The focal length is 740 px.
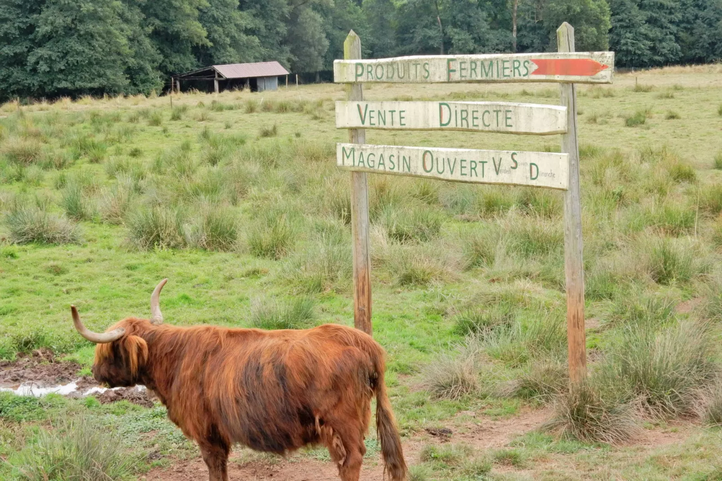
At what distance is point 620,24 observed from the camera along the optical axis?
64000 mm

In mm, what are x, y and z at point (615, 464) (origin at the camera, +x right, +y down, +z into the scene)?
(1566, 1378, 4574)

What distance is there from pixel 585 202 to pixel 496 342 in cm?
536

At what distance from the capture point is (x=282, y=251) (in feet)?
32.9

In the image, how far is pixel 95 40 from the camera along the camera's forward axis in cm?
4272

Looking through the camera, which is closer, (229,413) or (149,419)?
(229,413)

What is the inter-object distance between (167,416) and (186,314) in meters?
3.06

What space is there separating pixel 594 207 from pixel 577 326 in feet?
20.6

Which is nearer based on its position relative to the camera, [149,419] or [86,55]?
[149,419]

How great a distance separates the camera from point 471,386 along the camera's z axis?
5.93m

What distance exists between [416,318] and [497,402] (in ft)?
6.96

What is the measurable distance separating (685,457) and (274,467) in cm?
260

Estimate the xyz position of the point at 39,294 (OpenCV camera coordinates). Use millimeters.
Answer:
(-3730, 628, 8625)

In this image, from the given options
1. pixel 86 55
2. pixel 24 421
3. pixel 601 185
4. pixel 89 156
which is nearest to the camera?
pixel 24 421

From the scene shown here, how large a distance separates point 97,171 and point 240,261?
24.2ft

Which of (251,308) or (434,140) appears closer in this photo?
(251,308)

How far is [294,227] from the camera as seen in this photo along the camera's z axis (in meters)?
10.8

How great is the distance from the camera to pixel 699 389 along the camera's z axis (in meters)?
5.35

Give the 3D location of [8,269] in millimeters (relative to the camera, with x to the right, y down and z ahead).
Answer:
(-4462, 373, 9422)

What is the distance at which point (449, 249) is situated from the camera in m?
9.84

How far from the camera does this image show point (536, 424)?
17.6ft

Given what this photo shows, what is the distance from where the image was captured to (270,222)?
35.9ft

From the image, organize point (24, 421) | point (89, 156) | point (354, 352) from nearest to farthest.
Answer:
point (354, 352), point (24, 421), point (89, 156)
